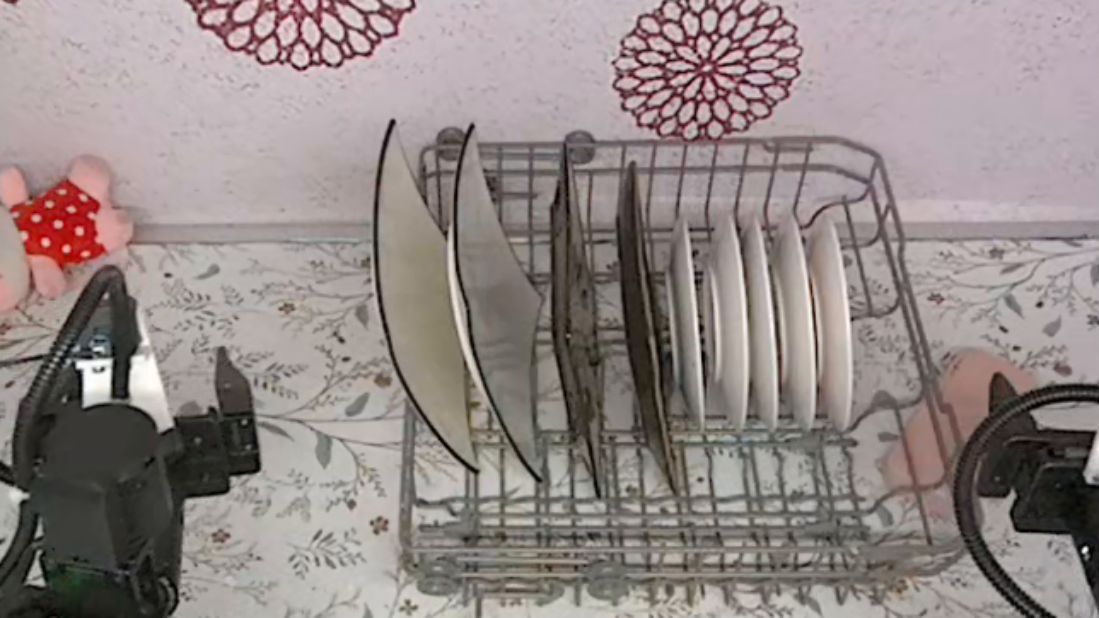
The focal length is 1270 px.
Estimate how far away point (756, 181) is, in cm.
122.7
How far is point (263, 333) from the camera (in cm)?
115.8
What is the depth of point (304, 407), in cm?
110.6
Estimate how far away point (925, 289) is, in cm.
119.9
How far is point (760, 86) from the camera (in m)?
1.17
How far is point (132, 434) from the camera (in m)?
0.65
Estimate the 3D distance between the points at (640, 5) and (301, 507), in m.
0.52
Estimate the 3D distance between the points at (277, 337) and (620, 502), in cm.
35.0
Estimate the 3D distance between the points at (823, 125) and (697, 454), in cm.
35.4
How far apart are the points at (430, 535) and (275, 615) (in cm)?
13.7
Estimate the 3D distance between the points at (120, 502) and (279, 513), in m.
0.41
